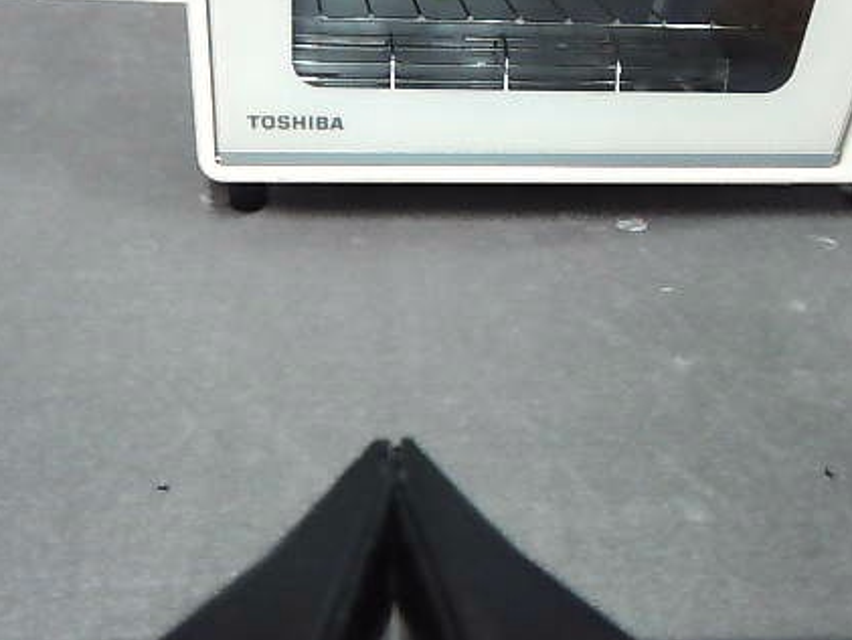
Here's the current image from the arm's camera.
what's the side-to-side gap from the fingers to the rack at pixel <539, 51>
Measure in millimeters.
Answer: right 63
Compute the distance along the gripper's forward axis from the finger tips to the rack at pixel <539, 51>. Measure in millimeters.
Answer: 292
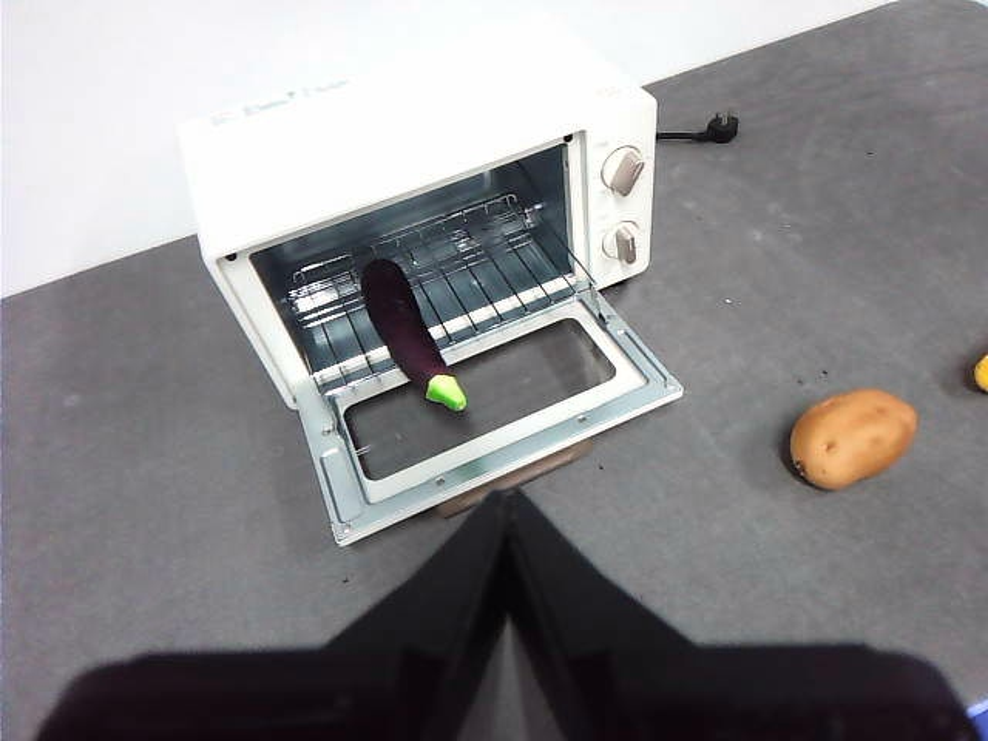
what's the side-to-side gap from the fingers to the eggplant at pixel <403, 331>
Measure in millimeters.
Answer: left 80
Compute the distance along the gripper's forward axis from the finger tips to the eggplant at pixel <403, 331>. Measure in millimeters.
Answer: 407
